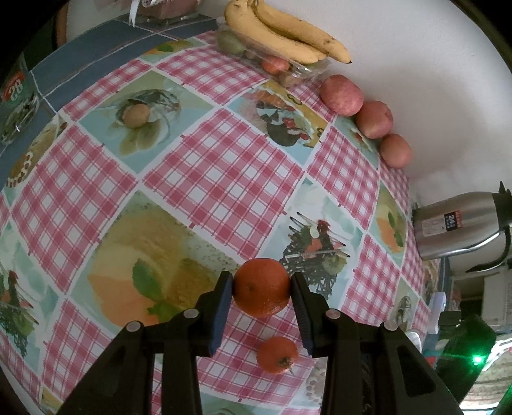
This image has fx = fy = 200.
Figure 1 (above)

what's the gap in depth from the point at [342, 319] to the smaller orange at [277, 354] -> 6.5 cm
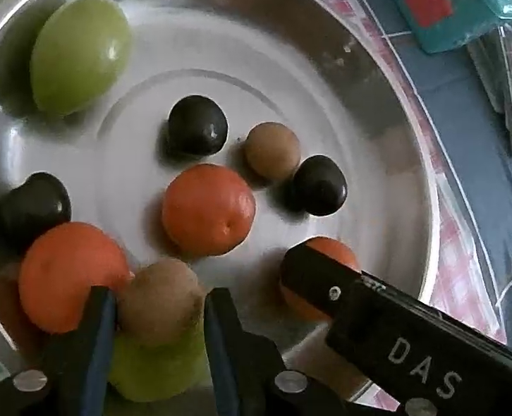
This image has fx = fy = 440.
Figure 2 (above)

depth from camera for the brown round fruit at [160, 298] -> 11.8 cm
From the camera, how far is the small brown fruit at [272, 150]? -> 19.4 cm
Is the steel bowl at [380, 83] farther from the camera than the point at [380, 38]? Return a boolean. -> false
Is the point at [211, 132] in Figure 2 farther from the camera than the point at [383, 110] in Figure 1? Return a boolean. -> false
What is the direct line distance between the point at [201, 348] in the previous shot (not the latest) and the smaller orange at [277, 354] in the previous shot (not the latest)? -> 10.1 cm
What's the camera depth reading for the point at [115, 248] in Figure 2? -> 13.8 cm
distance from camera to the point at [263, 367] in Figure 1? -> 13.4 cm
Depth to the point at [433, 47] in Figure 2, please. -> 32.3 cm
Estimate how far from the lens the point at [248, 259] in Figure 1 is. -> 17.2 cm
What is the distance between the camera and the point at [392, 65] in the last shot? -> 29.5 cm
